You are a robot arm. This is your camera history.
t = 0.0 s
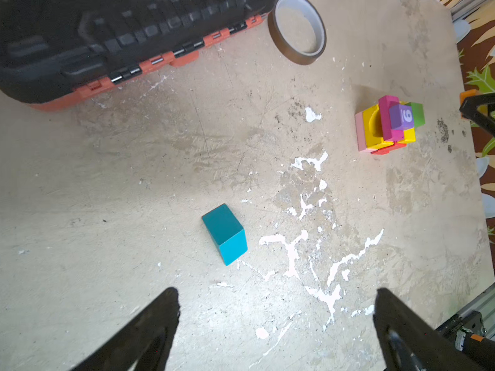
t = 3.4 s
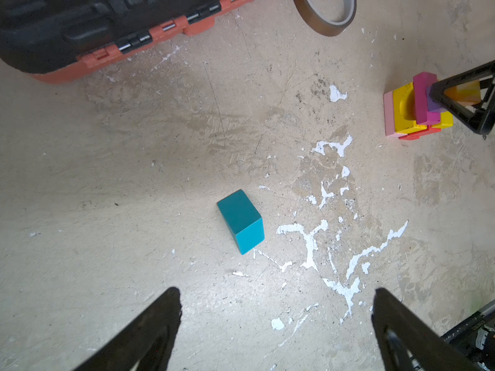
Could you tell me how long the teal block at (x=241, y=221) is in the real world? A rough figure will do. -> Around 56 millimetres, longest side.
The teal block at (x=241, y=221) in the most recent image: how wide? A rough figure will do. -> My estimate is 31 millimetres.
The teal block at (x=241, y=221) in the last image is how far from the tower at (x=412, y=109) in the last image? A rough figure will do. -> ~270 millimetres
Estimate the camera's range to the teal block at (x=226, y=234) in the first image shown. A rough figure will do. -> It's roughly 211 millimetres from the lens.
